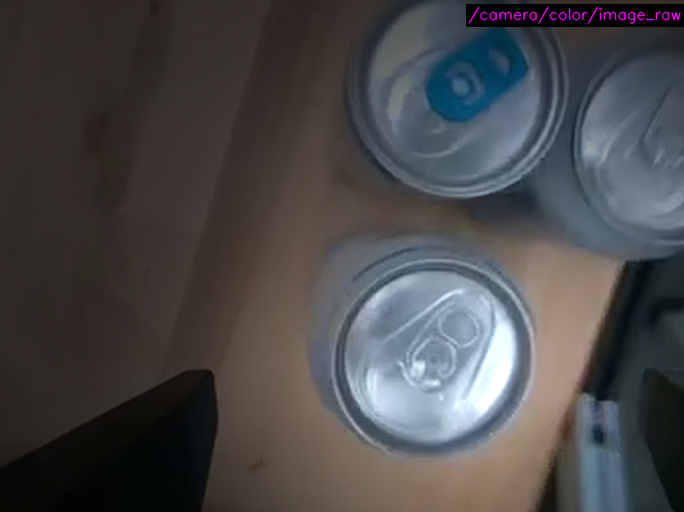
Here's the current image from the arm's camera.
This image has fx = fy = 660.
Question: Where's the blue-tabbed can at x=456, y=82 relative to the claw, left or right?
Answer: Right

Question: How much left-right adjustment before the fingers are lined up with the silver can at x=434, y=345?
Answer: Right 0.3 inches

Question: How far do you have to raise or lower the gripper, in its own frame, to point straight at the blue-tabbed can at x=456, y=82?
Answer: Up 1.9 inches

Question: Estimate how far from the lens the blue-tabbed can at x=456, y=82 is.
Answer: About 5.9 inches

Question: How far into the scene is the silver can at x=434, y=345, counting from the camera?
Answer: About 6.5 inches

